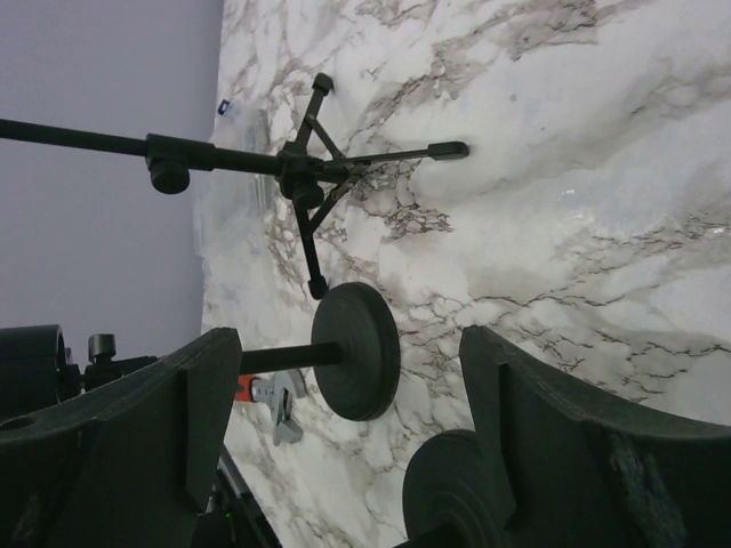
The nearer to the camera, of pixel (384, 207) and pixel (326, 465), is pixel (384, 207).
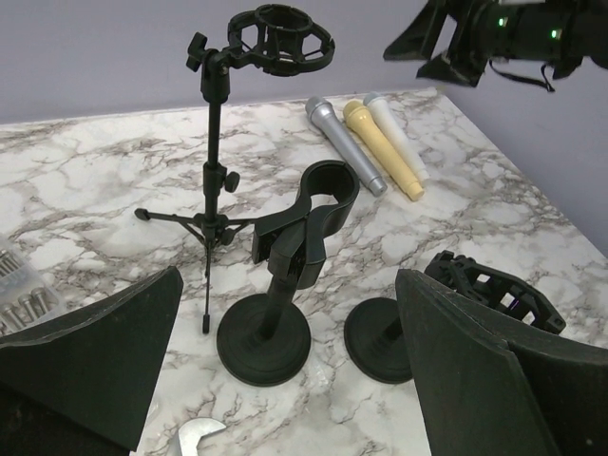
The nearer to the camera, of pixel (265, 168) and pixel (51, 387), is pixel (51, 387).
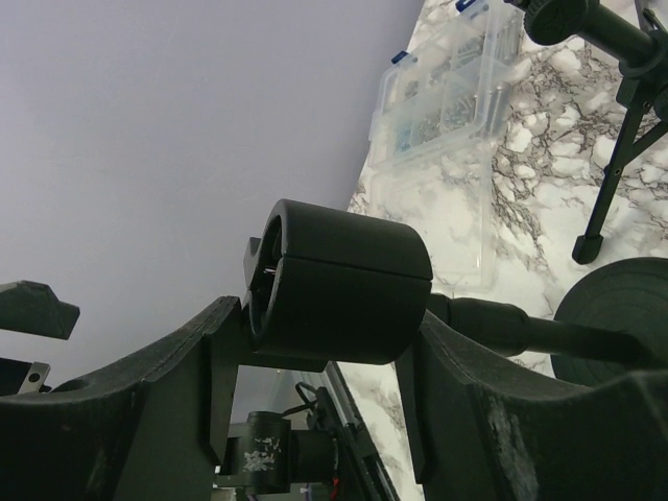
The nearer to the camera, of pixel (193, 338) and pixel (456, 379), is pixel (456, 379).
